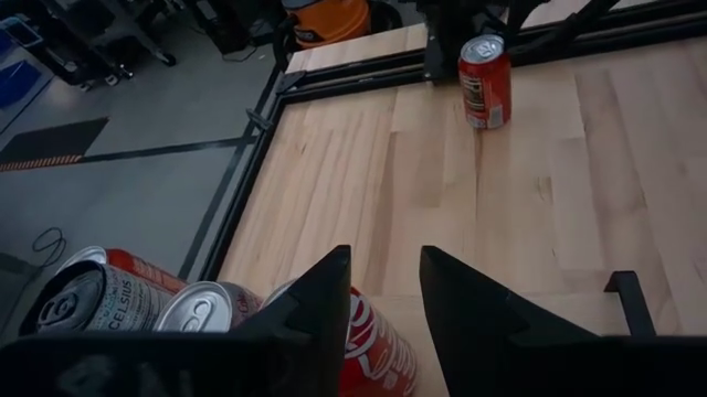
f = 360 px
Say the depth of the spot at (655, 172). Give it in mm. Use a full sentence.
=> The distance between the lens and the spot at (655, 172) is 411 mm.
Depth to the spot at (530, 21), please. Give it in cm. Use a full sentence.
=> From the lens, the spot at (530, 21) is about 62.8 cm away.
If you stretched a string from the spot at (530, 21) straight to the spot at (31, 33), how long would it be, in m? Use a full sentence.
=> The spot at (31, 33) lies at a distance from the spot at (530, 21) of about 4.057 m.
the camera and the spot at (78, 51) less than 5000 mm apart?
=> yes
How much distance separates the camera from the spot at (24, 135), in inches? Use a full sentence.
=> The z-distance from the camera to the spot at (24, 135) is 139.5 in.
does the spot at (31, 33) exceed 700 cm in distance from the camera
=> no
